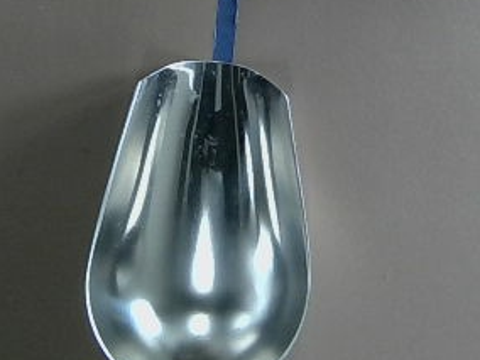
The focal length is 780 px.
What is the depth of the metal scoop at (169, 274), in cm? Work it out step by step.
Real size ≈ 9.8 cm
Edges: (87, 274), (308, 274)
Size in pixels = 308 - 87 = 221 px
Distance from the camera = focal length · real size / size in pixels = 780 · 9.8 / 221 = 34.6 cm
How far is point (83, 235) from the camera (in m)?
0.38
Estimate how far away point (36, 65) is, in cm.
37.7
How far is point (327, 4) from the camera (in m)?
0.38
